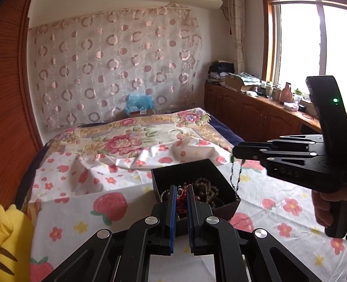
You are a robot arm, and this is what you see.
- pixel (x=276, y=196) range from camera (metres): 0.291
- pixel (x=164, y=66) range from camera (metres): 1.889
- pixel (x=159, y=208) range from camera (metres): 0.093
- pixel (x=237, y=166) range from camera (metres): 0.393
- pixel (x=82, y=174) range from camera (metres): 0.645
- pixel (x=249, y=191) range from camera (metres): 0.311
